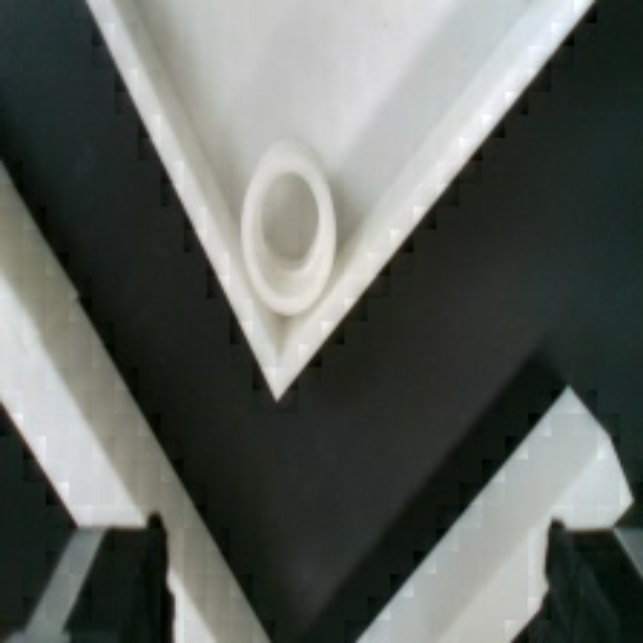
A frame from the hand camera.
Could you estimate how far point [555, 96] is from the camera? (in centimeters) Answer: About 18.1 centimeters
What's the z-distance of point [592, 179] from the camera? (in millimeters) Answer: About 187 millimeters
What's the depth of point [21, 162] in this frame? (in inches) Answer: About 7.0 inches
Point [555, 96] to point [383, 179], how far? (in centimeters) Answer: About 7.1 centimeters
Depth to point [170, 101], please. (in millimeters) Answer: About 160 millimeters
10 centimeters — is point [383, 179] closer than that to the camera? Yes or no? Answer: No
